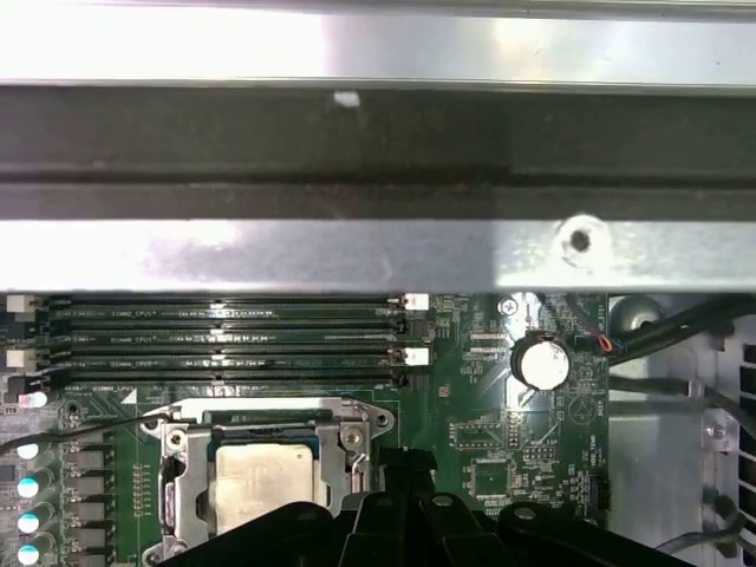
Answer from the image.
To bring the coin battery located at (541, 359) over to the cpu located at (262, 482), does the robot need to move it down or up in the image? Down
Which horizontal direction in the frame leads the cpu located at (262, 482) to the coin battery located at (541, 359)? Right
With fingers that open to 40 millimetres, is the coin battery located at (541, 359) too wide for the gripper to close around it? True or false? False
